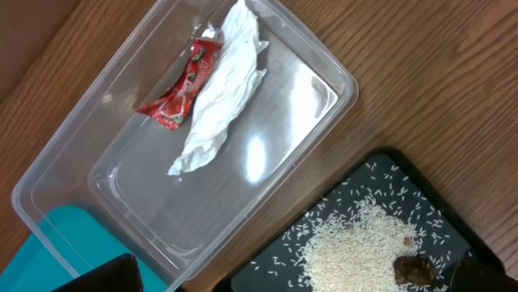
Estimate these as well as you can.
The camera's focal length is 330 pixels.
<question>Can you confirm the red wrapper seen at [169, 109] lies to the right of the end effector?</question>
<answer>no</answer>
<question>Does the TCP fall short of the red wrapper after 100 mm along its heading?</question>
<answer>yes</answer>
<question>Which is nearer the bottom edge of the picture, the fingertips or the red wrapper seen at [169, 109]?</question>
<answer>the fingertips</answer>
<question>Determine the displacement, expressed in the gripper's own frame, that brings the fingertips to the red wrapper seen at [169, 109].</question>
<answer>146 mm to the left, 39 mm down, 288 mm forward</answer>
